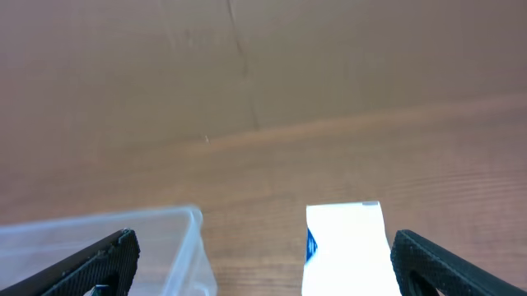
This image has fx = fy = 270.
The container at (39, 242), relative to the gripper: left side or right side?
left

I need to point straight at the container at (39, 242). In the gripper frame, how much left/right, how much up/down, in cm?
left 25.5, then down 15.5

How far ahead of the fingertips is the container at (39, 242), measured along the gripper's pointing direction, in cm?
15.6

